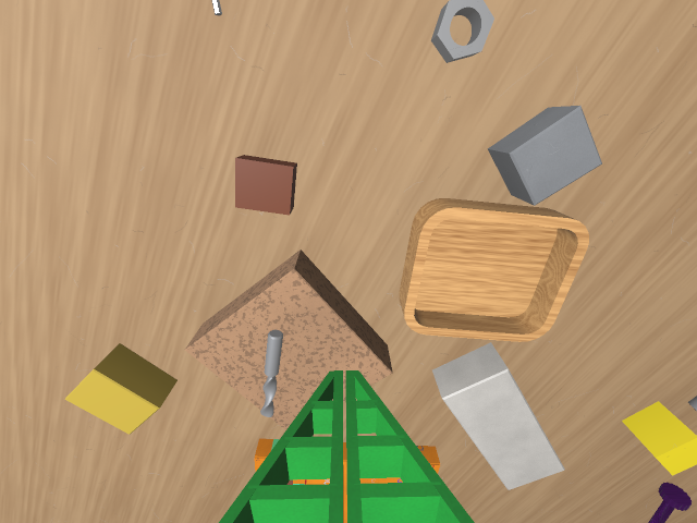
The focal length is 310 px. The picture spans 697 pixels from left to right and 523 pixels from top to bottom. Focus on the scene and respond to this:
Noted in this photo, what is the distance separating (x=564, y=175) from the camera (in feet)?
0.580

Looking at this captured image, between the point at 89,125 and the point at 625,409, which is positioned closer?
the point at 89,125

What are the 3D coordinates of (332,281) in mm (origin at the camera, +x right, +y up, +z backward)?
(-12, -15, -238)

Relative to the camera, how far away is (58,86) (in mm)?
183

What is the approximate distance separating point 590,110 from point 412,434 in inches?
11.88

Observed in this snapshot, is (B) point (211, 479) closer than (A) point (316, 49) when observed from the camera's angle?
No

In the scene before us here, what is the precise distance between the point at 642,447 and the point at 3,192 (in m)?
0.594

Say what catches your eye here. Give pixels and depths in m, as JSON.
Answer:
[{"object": "nut", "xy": [477, 23], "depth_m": 0.165}, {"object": "block", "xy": [546, 154], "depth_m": 0.172}, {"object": "box", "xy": [306, 341], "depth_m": 0.220}, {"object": "tray", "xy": [489, 269], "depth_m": 0.232}]

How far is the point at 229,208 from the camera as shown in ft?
0.702

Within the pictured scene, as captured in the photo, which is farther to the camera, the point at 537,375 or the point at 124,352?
the point at 537,375

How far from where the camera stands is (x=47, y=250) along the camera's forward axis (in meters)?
0.225

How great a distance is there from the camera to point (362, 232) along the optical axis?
0.729 ft

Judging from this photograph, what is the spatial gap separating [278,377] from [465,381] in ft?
0.478

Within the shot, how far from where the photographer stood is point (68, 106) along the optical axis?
0.187 m

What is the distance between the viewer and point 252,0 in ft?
0.548

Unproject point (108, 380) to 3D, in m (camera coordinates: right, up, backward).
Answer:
(-0.181, -0.090, -0.236)

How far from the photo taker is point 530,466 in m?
0.282

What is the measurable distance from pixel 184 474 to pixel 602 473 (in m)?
0.451
